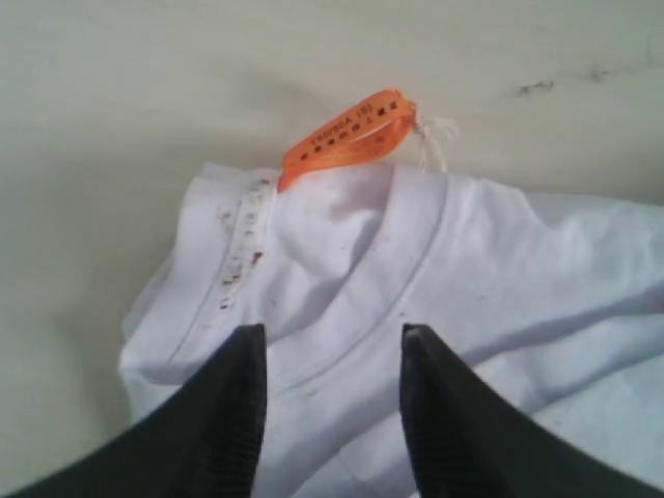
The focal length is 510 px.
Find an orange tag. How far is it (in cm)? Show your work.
Pixel: (347, 134)
Edge pixels: (282, 168), (416, 109)
Span in the image = √((416 − 282)² + (168 − 109)²) = 146 px
True span ≈ 4.4 cm
Depth = focal length × true span / span in the image = 510 × 4.4 / 146 = 15.4 cm
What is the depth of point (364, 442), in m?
0.156
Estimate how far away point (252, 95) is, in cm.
19.6
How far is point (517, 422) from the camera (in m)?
0.077
